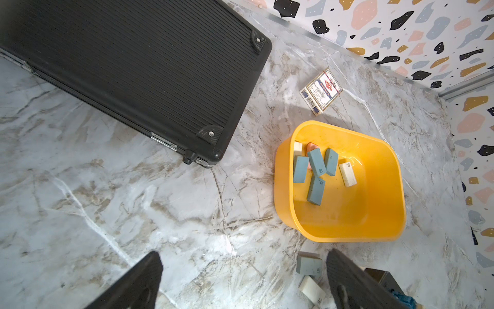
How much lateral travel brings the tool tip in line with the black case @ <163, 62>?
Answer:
left by 94 mm
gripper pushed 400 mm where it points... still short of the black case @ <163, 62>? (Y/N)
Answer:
N
